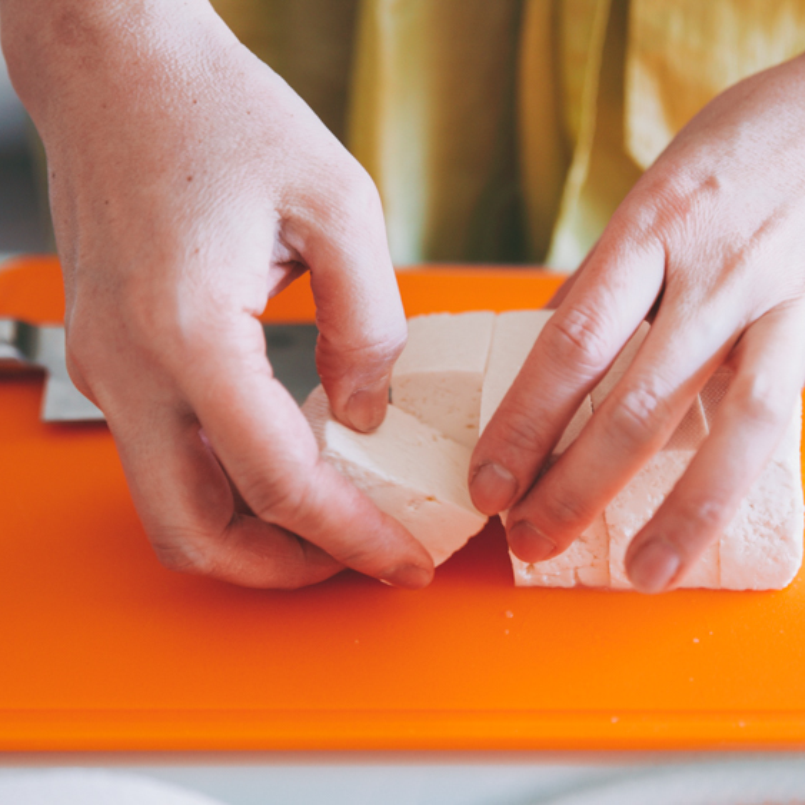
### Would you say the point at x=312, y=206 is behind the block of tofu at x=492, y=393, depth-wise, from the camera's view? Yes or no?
no

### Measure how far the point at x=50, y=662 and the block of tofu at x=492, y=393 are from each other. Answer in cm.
approx. 15.2 centimetres

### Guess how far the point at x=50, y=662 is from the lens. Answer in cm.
approx. 34.3 centimetres

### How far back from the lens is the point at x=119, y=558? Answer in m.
approx. 0.374 metres

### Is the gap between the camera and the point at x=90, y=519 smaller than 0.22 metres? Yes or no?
no

